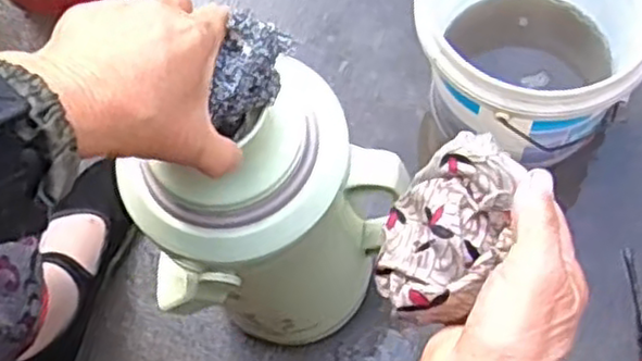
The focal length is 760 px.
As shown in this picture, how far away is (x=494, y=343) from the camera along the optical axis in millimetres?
300

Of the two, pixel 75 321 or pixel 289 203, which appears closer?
pixel 289 203

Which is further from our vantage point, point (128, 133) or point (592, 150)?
point (592, 150)

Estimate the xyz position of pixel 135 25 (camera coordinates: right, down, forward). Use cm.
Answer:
(-8.7, -7.3, 36.3)

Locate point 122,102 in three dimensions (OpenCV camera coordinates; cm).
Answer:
(-8.5, -3.4, 33.6)

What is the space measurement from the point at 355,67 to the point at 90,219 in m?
0.321

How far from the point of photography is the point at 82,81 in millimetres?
327

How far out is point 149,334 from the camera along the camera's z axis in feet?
2.531

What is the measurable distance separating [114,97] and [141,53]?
29 mm

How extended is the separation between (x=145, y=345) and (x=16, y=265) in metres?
0.174

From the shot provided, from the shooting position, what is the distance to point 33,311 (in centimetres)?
64.9

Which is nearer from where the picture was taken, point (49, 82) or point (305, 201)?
point (49, 82)

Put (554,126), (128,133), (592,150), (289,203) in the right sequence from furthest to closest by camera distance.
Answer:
1. (592,150)
2. (554,126)
3. (289,203)
4. (128,133)

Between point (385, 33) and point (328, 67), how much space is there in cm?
7.6

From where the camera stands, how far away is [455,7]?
30.80 inches

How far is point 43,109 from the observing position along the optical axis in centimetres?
30.3

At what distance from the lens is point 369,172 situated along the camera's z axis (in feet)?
1.632

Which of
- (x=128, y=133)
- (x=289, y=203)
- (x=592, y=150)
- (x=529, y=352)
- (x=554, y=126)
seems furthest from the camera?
(x=592, y=150)

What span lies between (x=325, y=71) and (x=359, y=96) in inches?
2.10

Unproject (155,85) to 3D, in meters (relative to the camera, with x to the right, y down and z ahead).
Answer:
(-0.074, -0.043, 0.350)

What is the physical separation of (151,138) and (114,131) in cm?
2.3

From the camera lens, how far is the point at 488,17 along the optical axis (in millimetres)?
785

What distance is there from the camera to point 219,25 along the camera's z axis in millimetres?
393
